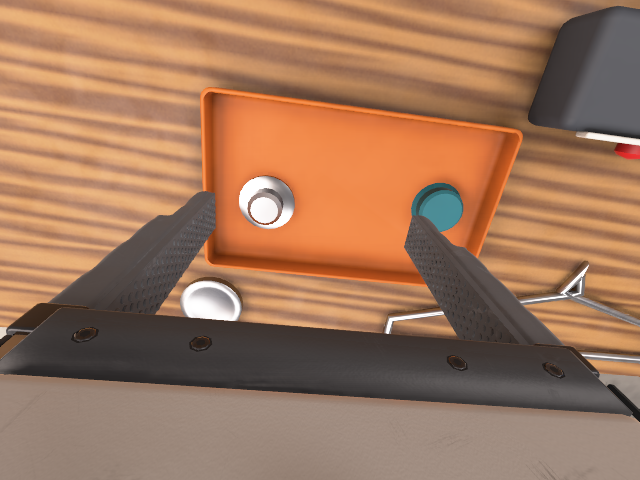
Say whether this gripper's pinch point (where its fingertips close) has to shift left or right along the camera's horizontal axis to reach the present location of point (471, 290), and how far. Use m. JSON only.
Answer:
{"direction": "right", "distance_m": 0.066}

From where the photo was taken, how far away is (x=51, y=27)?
279mm

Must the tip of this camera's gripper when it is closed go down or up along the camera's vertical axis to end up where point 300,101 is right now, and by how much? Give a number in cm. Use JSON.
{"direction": "up", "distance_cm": 11.0}

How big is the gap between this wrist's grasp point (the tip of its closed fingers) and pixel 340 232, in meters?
0.159

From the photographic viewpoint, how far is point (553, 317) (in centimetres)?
43.0

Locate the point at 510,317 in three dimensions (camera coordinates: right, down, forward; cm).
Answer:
(6.7, 2.7, 11.3)

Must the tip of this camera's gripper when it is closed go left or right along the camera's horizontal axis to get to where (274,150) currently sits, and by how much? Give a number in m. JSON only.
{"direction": "left", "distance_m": 0.042}

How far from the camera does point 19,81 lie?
296mm

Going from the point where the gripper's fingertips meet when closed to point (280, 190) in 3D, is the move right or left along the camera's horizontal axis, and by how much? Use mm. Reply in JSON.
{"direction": "left", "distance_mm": 38}

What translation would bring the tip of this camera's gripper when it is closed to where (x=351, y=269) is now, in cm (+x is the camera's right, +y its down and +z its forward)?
(4.1, 4.7, 16.8)

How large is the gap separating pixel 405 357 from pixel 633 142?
33.4 cm

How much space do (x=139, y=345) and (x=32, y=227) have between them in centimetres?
40.8

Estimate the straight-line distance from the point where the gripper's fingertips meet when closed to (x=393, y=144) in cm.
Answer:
16.5

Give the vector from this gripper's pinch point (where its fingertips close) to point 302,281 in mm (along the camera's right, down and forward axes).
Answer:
(-18, 64, 188)

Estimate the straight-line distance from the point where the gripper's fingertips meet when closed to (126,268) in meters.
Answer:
0.118

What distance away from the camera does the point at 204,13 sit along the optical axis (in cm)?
27.8

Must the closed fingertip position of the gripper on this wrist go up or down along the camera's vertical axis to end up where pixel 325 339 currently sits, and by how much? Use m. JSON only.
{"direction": "down", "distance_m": 0.036}

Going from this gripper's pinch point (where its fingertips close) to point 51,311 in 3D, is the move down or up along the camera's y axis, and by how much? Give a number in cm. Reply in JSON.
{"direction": "down", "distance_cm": 3.1}

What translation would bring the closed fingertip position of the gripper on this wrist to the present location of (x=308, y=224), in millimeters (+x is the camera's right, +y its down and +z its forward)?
(-9, -5, 152)

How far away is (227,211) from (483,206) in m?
0.281
